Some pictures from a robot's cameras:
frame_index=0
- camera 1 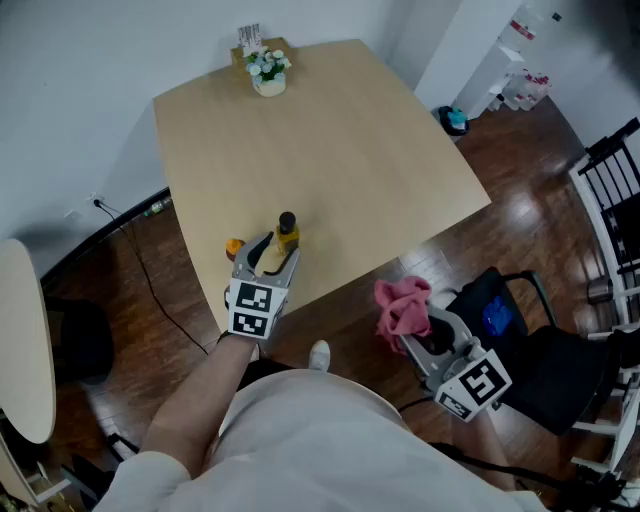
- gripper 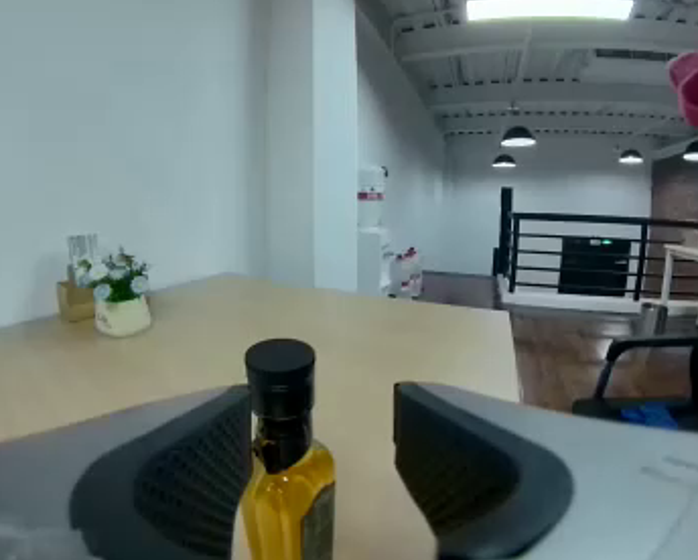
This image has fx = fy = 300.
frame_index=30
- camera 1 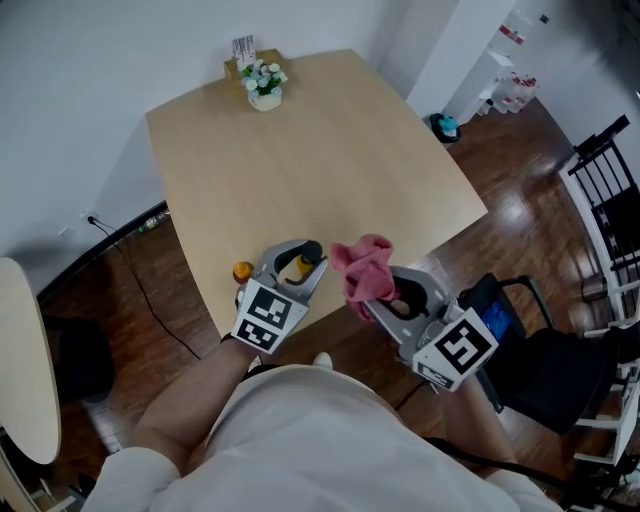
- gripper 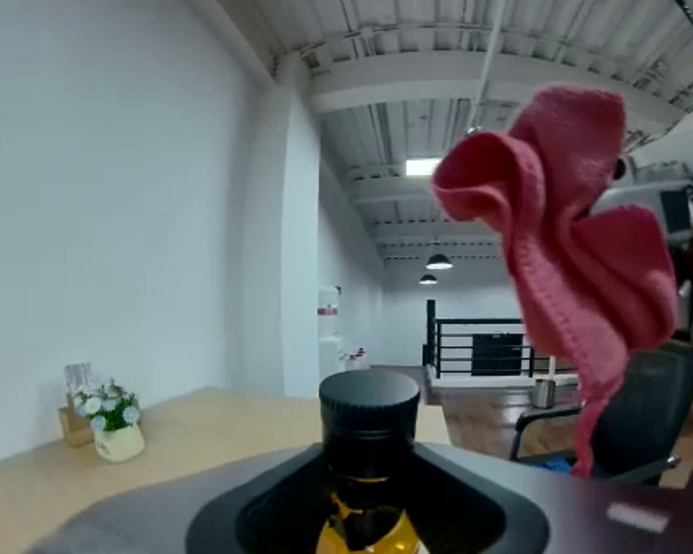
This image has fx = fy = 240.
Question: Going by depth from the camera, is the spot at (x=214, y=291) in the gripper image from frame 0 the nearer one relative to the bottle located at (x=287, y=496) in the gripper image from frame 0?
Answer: no

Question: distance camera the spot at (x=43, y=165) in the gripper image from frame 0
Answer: ~1.6 ft

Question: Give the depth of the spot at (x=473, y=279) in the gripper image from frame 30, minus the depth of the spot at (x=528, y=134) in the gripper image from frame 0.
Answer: 3.1 ft

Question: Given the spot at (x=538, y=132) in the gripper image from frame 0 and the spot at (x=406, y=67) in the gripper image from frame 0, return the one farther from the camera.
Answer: the spot at (x=538, y=132) in the gripper image from frame 0

